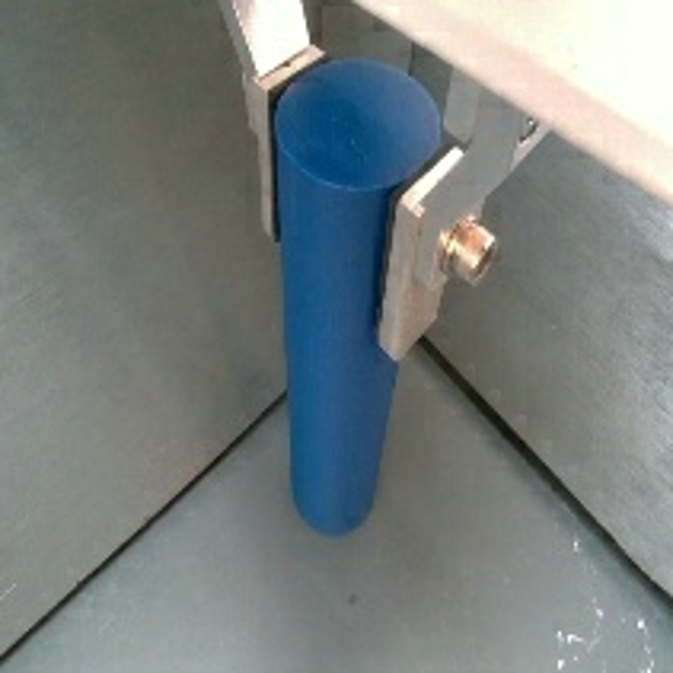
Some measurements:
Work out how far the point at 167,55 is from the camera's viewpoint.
about 215 mm
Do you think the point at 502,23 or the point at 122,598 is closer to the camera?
the point at 502,23
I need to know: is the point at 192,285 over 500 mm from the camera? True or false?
false
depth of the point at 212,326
about 231 mm
